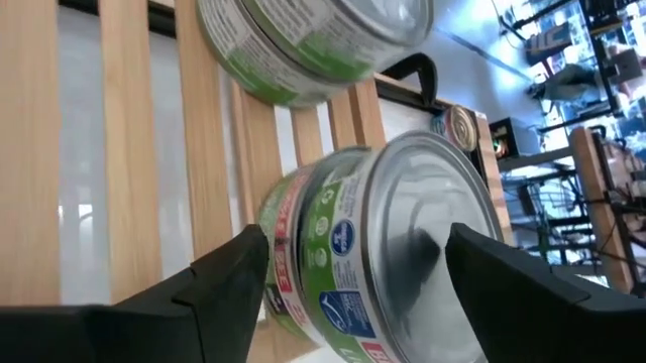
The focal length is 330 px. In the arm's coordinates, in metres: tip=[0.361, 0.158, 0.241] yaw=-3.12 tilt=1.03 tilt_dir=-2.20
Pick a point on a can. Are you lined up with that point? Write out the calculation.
Can: at (346, 36)
Going straight down, the gripper lands at: (356, 241)
Offset right in the image: about -0.021 m
Offset up in the image: about 0.064 m
Image right, in the arm's axes = (cos(yaw), sin(yaw)) = (cos(-3.12), sin(-3.12)) = (-1.000, -0.022)
Image up, in the arm's axes = (-sin(yaw), cos(yaw)) = (0.022, -1.000)
Move = offset right * image right + offset up * image up = -0.021 * (-1.000, -0.022) + 0.064 * (0.022, -1.000) = (0.022, -0.064) m
Goal = tip + move = (0.361, 0.158) + (0.022, -0.064) = (0.383, 0.094) m
Distance to move = sqrt(0.022^2 + (-0.064)^2) = 0.068 m
Lined up (within 0.02 m)? 0.068 >= 0.02, so no
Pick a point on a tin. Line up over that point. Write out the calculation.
Tin: at (284, 85)
Going straight down, the gripper lands at: (356, 241)
Offset right in the image: about -0.019 m
Offset up in the image: about 0.066 m
Image right, in the arm's axes = (cos(yaw), sin(yaw)) = (cos(-3.12), sin(-3.12)) = (-1.000, -0.022)
Image up, in the arm's axes = (-sin(yaw), cos(yaw)) = (0.022, -1.000)
Move = offset right * image right + offset up * image up = -0.019 * (-1.000, -0.022) + 0.066 * (0.022, -1.000) = (0.020, -0.066) m
Goal = tip + move = (0.361, 0.158) + (0.020, -0.066) = (0.381, 0.092) m
Distance to move = sqrt(0.020^2 + (-0.066)^2) = 0.069 m
Already lined up (within 0.02 m)? 0.069 >= 0.02, so no
